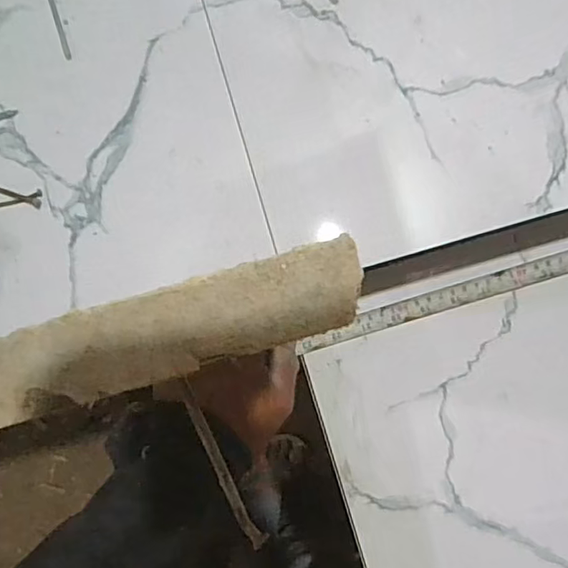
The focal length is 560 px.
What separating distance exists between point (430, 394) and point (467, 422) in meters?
0.037

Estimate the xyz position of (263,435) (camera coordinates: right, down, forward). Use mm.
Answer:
(-17, 113, 411)

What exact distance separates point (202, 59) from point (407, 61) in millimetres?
133

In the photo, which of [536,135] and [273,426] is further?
[273,426]

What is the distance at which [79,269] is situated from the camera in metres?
0.359

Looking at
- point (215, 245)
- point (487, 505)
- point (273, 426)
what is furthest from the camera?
point (487, 505)

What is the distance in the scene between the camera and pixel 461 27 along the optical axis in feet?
1.238

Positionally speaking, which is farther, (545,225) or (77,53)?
(545,225)

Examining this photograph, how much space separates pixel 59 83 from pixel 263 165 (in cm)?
14.8

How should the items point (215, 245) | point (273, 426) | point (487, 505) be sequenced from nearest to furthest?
point (215, 245) → point (273, 426) → point (487, 505)

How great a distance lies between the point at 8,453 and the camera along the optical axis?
1169 millimetres

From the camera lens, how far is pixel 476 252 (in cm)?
47.7

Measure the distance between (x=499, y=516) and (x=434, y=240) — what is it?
24.5 cm

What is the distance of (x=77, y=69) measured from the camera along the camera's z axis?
0.371 m

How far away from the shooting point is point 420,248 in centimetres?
36.8

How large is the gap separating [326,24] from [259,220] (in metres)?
0.136

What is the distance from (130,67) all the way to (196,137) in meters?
0.065

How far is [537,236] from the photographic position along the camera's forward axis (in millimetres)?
477

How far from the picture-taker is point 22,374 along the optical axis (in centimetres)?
10.1

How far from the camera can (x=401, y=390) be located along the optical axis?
1.522ft

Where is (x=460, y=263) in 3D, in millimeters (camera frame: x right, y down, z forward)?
(143, -16, 479)

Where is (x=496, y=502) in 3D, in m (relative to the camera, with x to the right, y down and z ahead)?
(0.169, 0.177, 0.459)

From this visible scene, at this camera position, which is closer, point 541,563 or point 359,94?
point 359,94
